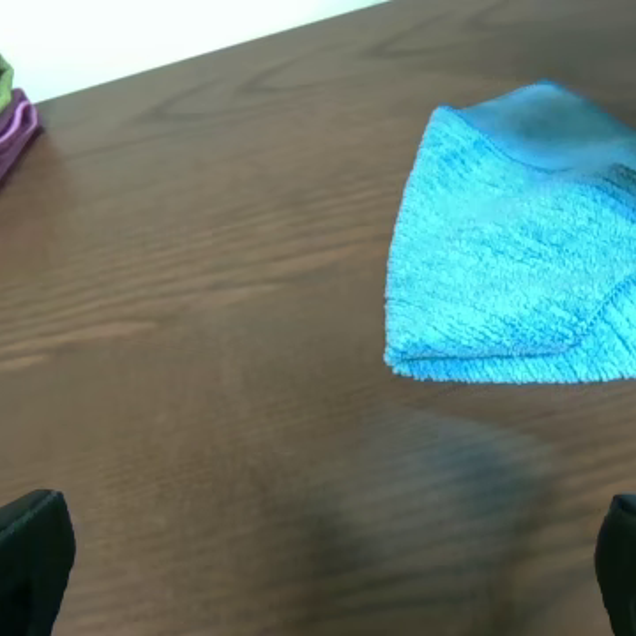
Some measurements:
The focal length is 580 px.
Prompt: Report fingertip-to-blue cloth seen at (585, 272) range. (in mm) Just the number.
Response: 230

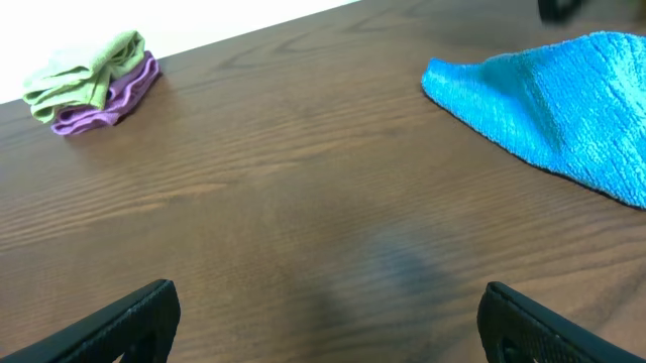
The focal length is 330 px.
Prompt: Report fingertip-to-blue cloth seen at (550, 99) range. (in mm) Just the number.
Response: 263

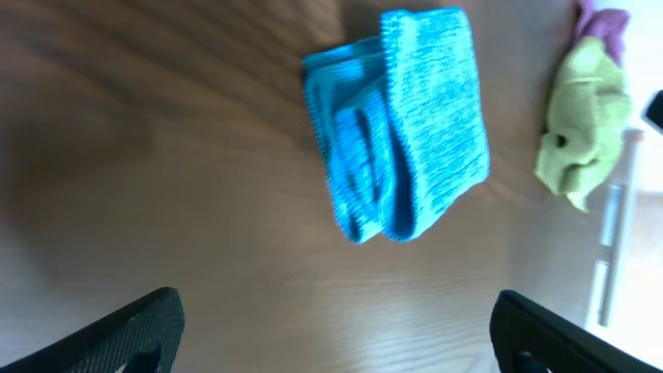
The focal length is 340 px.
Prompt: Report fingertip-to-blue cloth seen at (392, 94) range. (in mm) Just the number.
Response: 113

